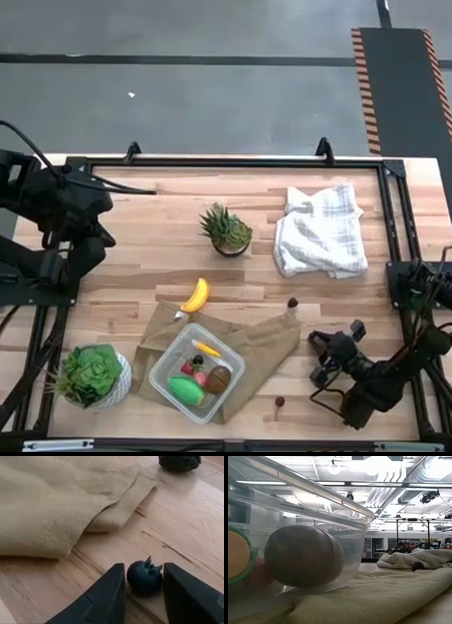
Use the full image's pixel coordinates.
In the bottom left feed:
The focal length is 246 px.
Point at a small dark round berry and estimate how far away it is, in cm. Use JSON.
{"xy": [143, 576], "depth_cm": 10.4}
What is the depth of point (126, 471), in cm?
15.6
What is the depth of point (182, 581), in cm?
8.5
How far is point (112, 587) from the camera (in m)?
0.079
